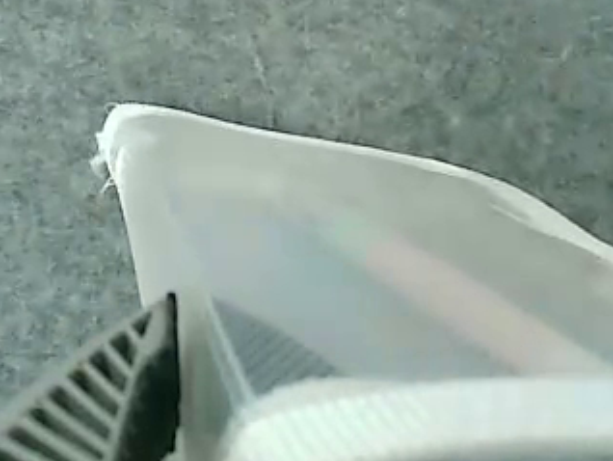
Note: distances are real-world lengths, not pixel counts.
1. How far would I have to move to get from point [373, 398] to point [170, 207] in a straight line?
16.4 cm.
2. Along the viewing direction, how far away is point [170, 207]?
25.5 cm.
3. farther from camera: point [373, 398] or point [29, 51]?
Point [29, 51].
